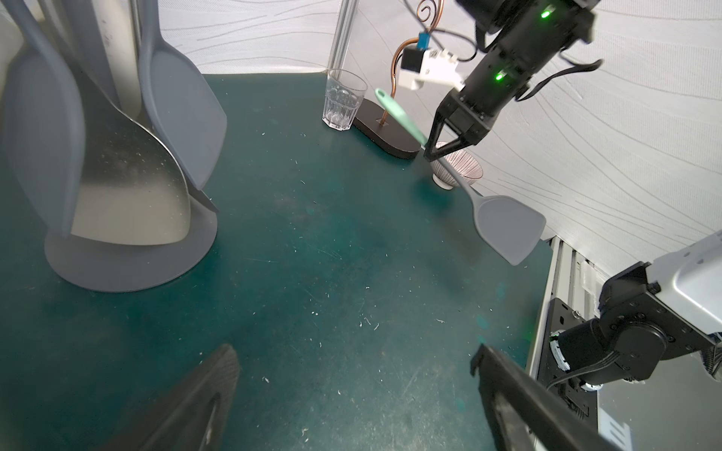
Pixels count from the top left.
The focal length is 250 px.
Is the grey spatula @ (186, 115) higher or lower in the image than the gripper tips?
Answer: Higher
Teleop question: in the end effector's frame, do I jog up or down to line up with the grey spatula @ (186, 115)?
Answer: Up
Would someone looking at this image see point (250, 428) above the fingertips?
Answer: No
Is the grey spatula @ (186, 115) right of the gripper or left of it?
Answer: Left
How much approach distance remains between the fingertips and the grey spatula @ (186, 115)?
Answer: Roughly 15.0 centimeters
